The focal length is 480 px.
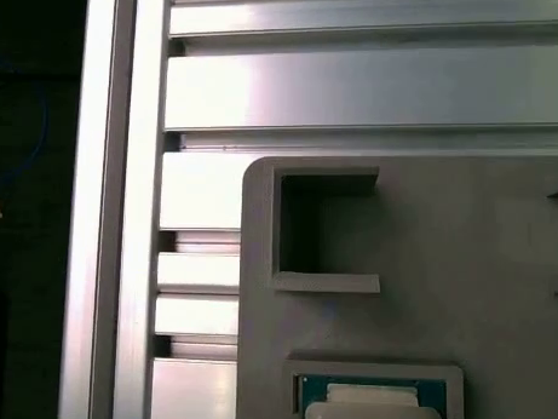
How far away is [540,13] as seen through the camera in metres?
0.17

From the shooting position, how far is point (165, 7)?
0.18 metres

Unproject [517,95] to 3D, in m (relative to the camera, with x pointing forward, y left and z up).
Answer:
(0.173, -0.087, 0.042)

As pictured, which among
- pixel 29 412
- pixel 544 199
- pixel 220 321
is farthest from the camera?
pixel 29 412

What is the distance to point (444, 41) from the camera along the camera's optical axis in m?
0.18

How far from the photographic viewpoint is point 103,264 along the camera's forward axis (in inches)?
6.89

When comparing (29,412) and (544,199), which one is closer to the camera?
(544,199)

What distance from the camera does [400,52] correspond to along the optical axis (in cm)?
17.5

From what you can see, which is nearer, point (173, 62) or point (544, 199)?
point (544, 199)

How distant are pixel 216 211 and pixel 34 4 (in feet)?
3.73

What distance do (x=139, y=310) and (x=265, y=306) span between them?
0.182ft

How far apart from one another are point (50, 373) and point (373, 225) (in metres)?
1.03

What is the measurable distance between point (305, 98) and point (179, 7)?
60mm

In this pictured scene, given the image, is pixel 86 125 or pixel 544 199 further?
pixel 86 125

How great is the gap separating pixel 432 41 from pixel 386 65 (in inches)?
0.81

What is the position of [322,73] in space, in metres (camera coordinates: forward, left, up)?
(0.176, -0.016, 0.050)

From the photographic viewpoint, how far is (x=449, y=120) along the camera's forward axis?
172mm

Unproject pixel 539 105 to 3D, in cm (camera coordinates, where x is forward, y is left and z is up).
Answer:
(17.2, -9.5, 3.8)

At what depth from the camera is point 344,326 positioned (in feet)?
0.49

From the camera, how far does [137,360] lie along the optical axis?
0.17 m

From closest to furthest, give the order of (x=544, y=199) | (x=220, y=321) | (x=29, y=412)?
1. (x=544, y=199)
2. (x=220, y=321)
3. (x=29, y=412)

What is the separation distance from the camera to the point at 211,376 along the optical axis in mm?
166

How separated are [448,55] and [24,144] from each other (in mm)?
1054
